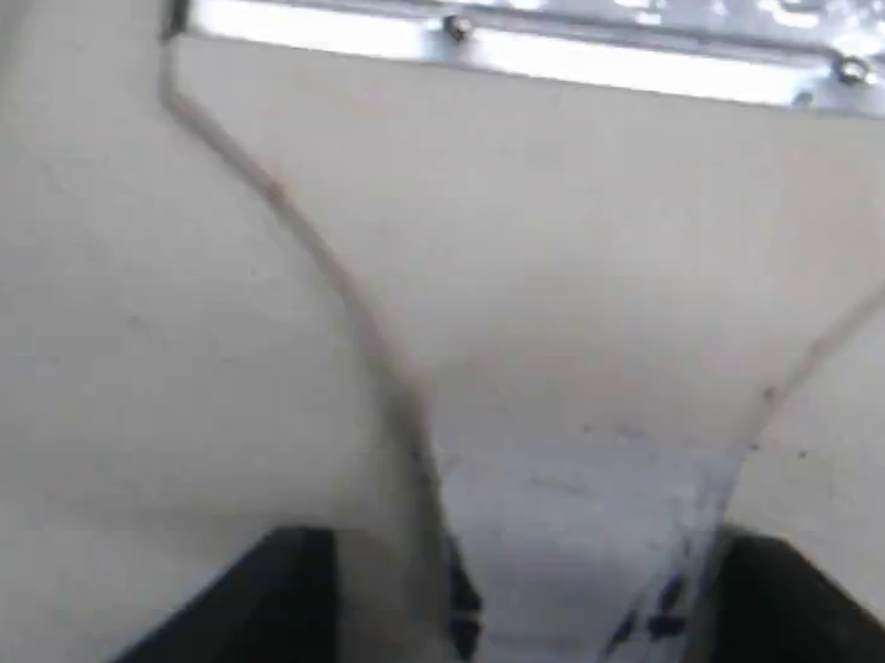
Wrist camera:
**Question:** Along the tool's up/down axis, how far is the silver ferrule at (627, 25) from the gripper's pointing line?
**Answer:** up 6.1 cm

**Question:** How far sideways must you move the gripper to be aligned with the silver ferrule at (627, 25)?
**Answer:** right 1.1 cm

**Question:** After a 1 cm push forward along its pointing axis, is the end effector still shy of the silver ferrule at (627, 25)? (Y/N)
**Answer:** Y

